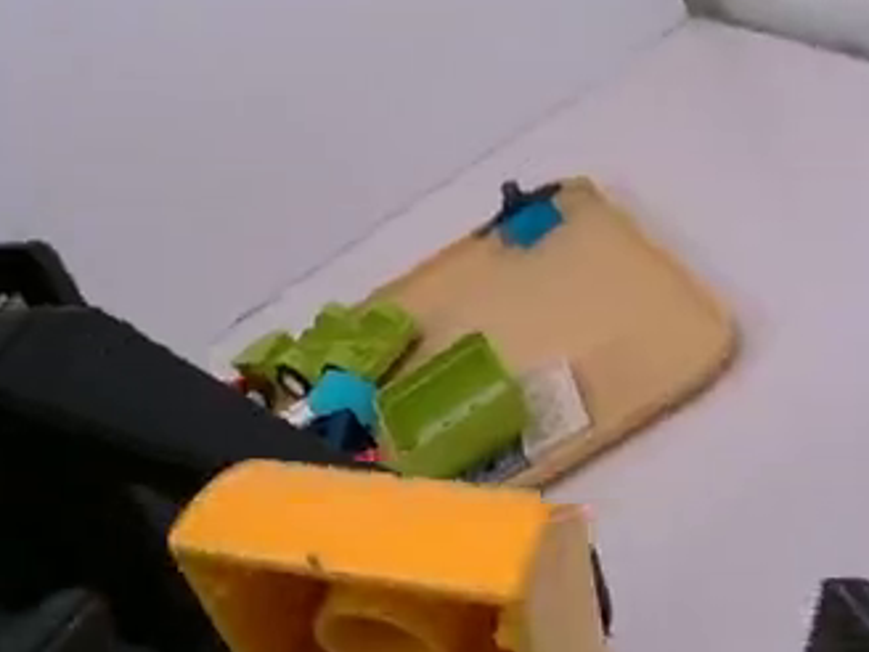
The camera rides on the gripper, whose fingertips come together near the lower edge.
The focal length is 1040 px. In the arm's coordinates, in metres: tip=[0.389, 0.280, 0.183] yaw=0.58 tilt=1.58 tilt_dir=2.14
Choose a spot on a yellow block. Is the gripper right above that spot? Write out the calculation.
Yellow block: pixel (361, 528)
Where the gripper would land: (466, 642)
Gap right in the image ≈ -0.001 m
Gap up in the image ≈ 0.000 m
Image right, in the arm's axes = (cos(yaw), sin(yaw)) = (cos(0.58), sin(0.58)) = (0.836, 0.548)
Image up, in the arm's axes = (-sin(yaw), cos(yaw)) = (-0.548, 0.836)
Move = gap right × image right + gap up × image up = -0.001 × (0.836, 0.548) + 0.000 × (-0.548, 0.836) = (-0.001, -0.001) m
Target = tip + move = (0.389, 0.280) + (-0.001, -0.001) = (0.388, 0.279) m
Distance to move = √((-0.001)² + (-0.001)²) = 0.001 m
Lined up (within 0.02 m)? 0.001 < 0.02, so yes
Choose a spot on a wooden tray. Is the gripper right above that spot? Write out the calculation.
Wooden tray: pixel (690, 361)
Where the gripper would land: (466, 642)
Gap right in the image ≈ 0.004 m
Gap up in the image ≈ 0.345 m
Image right, in the arm's axes = (cos(yaw), sin(yaw)) = (cos(0.58), sin(0.58)) = (0.836, 0.548)
Image up, in the arm's axes = (-sin(yaw), cos(yaw)) = (-0.548, 0.836)
Move = gap right × image right + gap up × image up = 0.004 × (0.836, 0.548) + 0.345 × (-0.548, 0.836) = (-0.186, 0.291) m
Target = tip + move = (0.389, 0.280) + (-0.186, 0.291) = (0.203, 0.571) m
Distance to move = √((-0.186)² + 0.291²) = 0.345 m
Lined up (within 0.02 m)? 0.345 ≥ 0.02, so no
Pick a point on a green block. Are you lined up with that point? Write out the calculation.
Green block: pixel (454, 406)
Where the gripper would land: (466, 642)
Gap right in the image ≈ -0.107 m
Gap up in the image ≈ 0.356 m
Image right, in the arm's axes = (cos(yaw), sin(yaw)) = (cos(0.58), sin(0.58)) = (0.836, 0.548)
Image up, in the arm's axes = (-sin(yaw), cos(yaw)) = (-0.548, 0.836)
Move = gap right × image right + gap up × image up = -0.107 × (0.836, 0.548) + 0.356 × (-0.548, 0.836) = (-0.285, 0.239) m
Target = tip + move = (0.389, 0.280) + (-0.285, 0.239) = (0.104, 0.519) m
Distance to move = √((-0.285)² + 0.239²) = 0.372 m
Lined up (within 0.02 m)? 0.372 ≥ 0.02, so no
